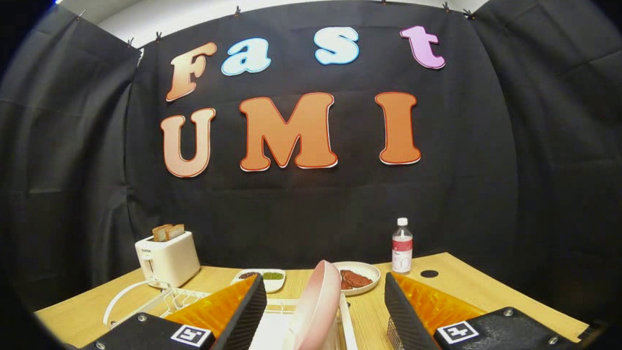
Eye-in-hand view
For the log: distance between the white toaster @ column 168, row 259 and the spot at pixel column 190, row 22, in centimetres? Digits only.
128.1
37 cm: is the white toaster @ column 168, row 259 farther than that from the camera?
Yes
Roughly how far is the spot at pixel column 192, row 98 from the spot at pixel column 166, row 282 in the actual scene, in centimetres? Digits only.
80.1
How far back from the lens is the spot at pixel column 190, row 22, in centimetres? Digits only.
88.6
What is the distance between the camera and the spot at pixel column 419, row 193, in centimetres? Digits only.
79.6
